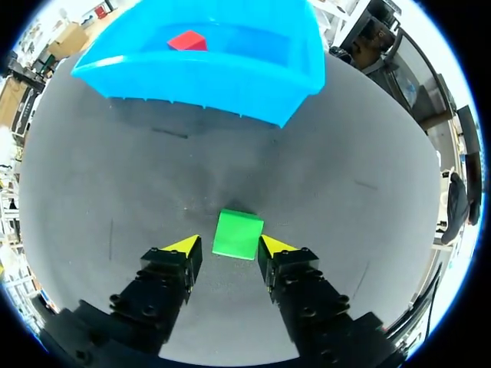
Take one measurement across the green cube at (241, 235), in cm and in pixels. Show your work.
Real size ≈ 2.8 cm
Opposite edges: (216, 230), (258, 239)
Size in the image = √((258 − 216)² + (239 − 230)²) = 43 px
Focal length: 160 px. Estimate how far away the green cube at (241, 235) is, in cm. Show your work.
Depth = focal length × real size / size in the image = 160 × 2.8 / 43 = 10.4 cm
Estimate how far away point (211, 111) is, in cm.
13.5
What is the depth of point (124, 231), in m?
0.12
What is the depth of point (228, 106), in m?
0.13
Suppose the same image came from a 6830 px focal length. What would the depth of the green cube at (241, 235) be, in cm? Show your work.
Depth = focal length × real size / size in the image = 6830 × 2.8 / 43 = 444.7 cm
